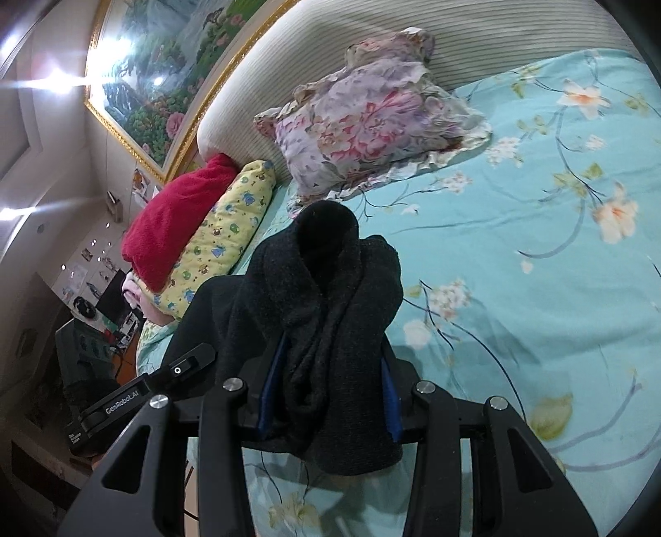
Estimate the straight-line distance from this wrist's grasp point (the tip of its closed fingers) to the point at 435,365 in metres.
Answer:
0.115

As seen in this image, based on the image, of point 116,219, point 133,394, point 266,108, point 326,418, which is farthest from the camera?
point 116,219

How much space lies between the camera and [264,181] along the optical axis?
2.188 feet

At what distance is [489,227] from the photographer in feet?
0.741

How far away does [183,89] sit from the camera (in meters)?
0.718

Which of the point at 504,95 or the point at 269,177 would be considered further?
the point at 269,177

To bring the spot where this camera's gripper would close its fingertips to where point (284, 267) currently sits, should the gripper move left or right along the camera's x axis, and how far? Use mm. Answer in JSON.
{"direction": "left", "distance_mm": 22}

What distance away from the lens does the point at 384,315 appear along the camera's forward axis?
4.53 inches

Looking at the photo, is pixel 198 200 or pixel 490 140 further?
pixel 198 200

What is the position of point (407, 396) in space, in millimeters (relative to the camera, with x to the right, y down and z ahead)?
(27, 42, 76)

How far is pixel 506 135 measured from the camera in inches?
10.31

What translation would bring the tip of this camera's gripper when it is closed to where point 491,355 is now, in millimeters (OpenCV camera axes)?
(123, 27, 27)

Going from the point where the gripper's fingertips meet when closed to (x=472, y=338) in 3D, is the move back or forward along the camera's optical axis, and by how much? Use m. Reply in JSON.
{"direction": "forward", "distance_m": 0.050}

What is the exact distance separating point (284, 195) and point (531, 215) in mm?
594

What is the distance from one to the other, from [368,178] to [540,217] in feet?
1.031

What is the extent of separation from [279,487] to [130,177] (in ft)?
7.082

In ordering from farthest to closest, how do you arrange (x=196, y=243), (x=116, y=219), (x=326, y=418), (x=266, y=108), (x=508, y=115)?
(x=116, y=219), (x=196, y=243), (x=266, y=108), (x=508, y=115), (x=326, y=418)

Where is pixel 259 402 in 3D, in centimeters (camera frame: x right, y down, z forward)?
(-2.3, 4.3, 7.4)

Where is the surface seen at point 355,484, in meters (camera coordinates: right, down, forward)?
(0.022, 0.175, 0.153)

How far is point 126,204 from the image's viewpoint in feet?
5.973

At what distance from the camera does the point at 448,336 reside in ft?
0.645

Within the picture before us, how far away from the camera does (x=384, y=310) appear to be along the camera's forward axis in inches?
4.58

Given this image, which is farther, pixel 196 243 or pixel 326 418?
pixel 196 243

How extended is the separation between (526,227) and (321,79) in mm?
437

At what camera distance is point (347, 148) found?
1.375 feet

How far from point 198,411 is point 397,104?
0.445 metres

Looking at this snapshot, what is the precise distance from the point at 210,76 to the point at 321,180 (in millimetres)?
704
